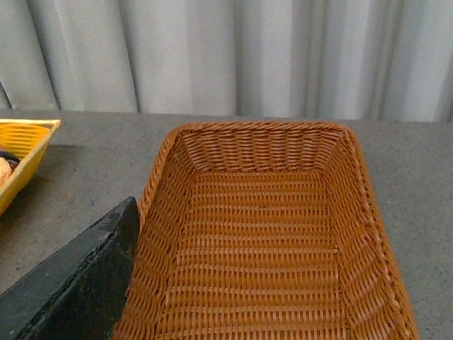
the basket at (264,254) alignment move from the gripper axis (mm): left by 8 and down by 267
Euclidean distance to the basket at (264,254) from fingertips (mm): 345
